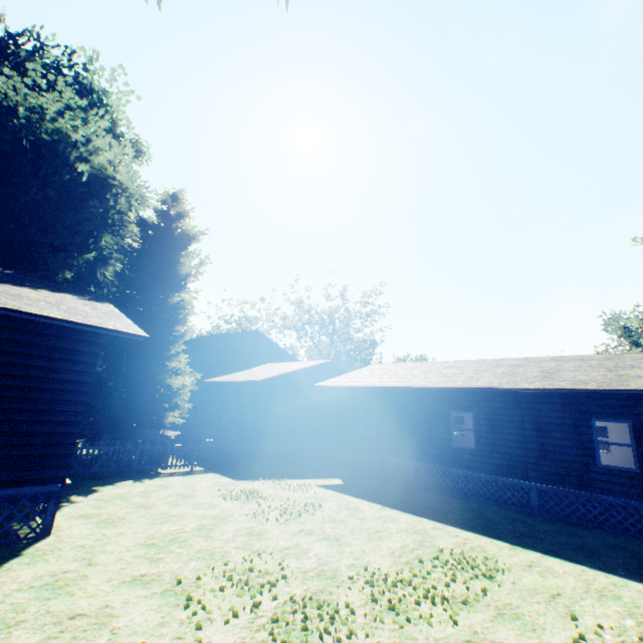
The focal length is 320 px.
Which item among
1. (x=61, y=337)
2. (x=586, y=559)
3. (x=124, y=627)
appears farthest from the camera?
(x=586, y=559)

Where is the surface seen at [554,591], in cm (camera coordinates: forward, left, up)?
(640, -463, -537)

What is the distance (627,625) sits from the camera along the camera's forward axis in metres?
5.45

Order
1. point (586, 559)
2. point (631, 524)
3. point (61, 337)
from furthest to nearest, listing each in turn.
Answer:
point (631, 524), point (586, 559), point (61, 337)

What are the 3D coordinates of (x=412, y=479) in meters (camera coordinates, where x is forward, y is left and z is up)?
(15.23, -4.31, -7.49)

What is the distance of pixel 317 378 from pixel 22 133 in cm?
2126

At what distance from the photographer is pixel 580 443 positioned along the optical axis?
11500 millimetres

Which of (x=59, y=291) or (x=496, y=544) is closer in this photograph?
(x=496, y=544)

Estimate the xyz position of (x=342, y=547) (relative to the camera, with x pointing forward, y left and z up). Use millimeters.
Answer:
(7672, -491, -5382)

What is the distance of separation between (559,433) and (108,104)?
39064 millimetres

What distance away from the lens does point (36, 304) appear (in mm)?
6969

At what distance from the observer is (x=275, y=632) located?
181 inches

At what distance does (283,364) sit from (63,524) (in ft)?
62.0

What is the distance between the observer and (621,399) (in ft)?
36.3

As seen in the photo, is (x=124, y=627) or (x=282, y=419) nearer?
(x=124, y=627)

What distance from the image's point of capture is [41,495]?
699cm

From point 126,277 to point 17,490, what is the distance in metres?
13.4

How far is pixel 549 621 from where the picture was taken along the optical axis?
5387 mm

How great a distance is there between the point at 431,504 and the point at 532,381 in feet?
20.3

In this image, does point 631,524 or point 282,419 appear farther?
point 282,419

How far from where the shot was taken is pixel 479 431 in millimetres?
13773

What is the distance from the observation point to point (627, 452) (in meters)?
17.6

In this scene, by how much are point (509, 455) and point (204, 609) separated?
12.2 m
